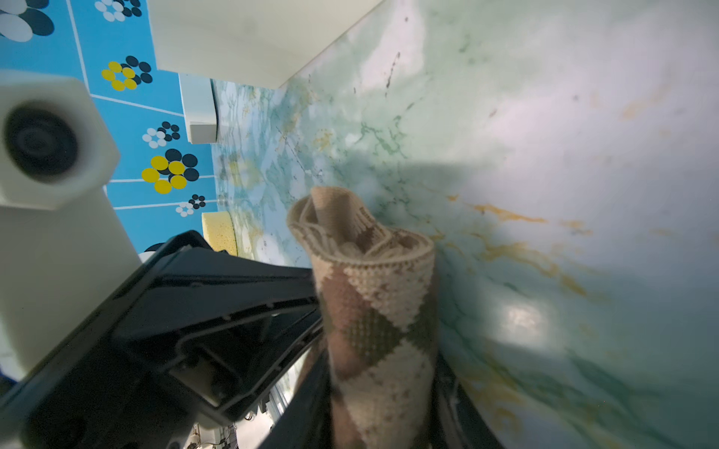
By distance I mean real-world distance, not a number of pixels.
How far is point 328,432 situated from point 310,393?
12 mm

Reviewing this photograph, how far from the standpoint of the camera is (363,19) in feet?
0.35

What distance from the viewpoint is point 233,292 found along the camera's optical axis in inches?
3.87

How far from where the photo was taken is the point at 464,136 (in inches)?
3.00

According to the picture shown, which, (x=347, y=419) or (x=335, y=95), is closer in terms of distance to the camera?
(x=347, y=419)

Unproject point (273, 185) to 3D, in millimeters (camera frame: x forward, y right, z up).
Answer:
(227, -96, 28)

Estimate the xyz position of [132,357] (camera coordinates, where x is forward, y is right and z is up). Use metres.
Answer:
(0.087, -0.086, -0.045)

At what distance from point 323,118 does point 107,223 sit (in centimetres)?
10.6

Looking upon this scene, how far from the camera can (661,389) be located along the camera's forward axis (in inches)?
1.96

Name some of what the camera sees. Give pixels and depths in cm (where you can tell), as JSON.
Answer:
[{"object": "socks", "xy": [377, 311]}, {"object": "yellow sponge", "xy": [220, 233], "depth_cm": 40.0}]

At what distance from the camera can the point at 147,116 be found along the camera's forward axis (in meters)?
0.51

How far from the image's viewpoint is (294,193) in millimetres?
188

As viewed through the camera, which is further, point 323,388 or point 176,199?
point 176,199

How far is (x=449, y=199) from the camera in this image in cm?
8.3

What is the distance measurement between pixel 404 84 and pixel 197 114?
0.43 meters

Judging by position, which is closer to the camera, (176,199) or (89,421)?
(89,421)

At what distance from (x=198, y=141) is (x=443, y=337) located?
50.7 cm

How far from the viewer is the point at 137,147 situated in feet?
1.69
